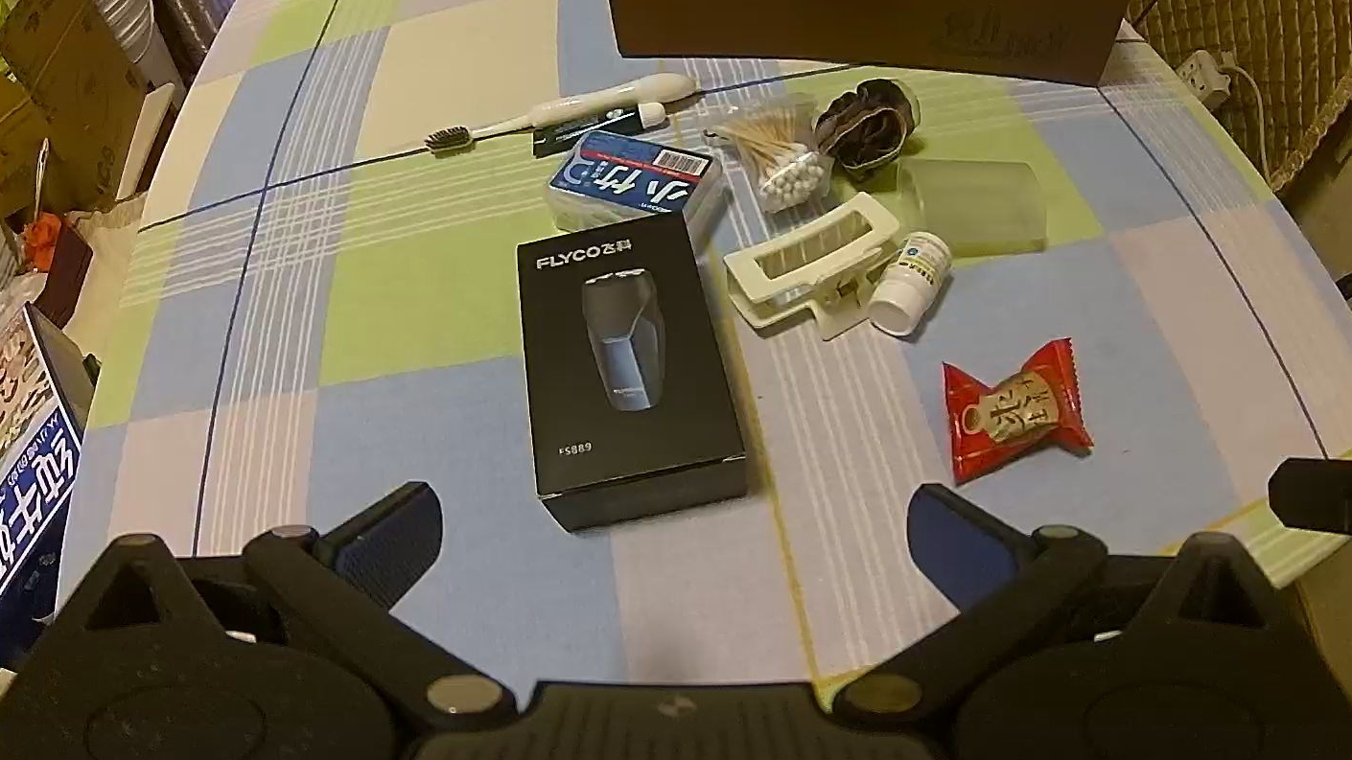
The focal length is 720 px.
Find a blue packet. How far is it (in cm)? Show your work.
Position in the image: (634, 179)
Opposite edges: (551, 176), (720, 199)
Span in pixels = sqrt((720 - 551)^2 + (199 - 176)^2) = 171 px
Real span ≈ 9.2 cm
Depth = focal length * real span / span in pixels = 720 * 9.2 / 171 = 38.7 cm
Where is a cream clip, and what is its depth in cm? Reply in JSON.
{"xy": [811, 265], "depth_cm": 34.1}
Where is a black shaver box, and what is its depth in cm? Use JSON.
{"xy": [629, 366], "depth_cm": 29.6}
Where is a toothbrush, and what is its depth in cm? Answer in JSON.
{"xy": [614, 97], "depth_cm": 43.4}
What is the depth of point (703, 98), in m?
0.45
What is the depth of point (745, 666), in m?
0.26
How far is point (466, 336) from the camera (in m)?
0.36
